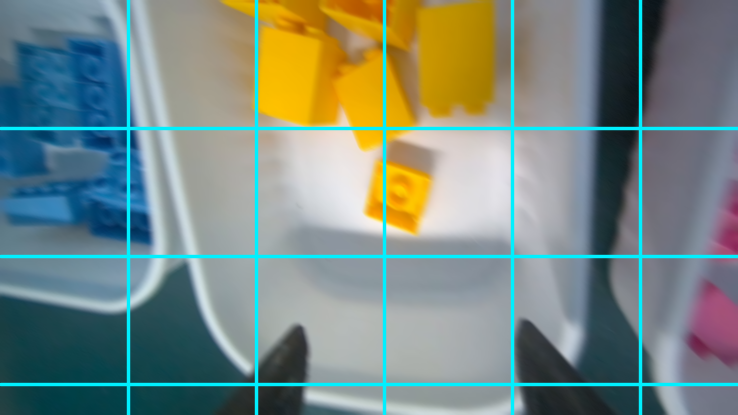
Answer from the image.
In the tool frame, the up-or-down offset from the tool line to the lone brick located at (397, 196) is 0.7 cm up.
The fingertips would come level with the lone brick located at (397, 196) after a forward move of 7.8 cm.
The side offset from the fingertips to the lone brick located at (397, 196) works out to 0.2 cm left.
